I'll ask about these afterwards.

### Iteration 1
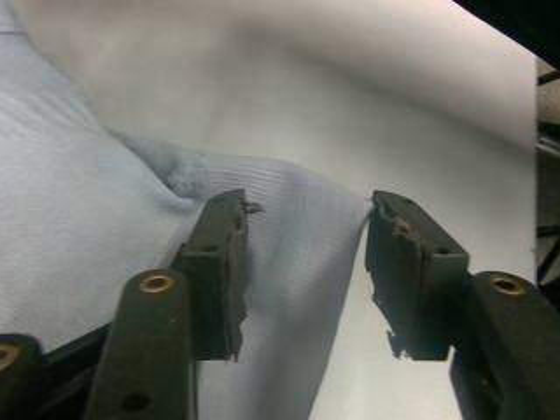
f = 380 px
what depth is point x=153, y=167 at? Roughly 15.8 cm
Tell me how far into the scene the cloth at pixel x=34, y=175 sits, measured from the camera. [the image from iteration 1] Roughly 13.6 cm

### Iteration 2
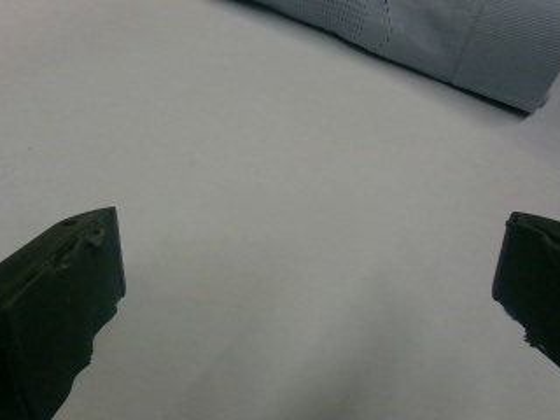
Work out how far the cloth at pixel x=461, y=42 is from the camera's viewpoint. Roughly 24.9 cm
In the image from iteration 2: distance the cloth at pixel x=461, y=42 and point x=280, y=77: Roughly 12.0 cm
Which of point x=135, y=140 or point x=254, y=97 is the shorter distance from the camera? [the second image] Point x=135, y=140

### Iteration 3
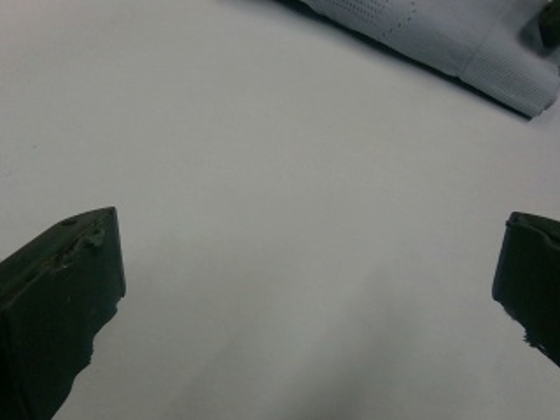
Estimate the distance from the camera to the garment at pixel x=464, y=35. Roughly 25.0 cm
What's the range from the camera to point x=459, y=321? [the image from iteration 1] Roughly 7.5 cm
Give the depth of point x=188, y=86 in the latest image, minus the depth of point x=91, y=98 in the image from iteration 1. 6.0 cm
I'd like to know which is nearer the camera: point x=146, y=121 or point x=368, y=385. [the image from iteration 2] Point x=368, y=385
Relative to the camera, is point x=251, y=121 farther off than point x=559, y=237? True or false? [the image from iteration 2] True
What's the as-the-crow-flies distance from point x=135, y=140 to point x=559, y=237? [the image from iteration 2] Roughly 18.4 cm
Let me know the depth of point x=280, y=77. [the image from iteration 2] Roughly 25.0 cm
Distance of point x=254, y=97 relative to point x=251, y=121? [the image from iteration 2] Roughly 2.5 cm
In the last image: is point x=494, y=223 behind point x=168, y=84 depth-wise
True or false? False
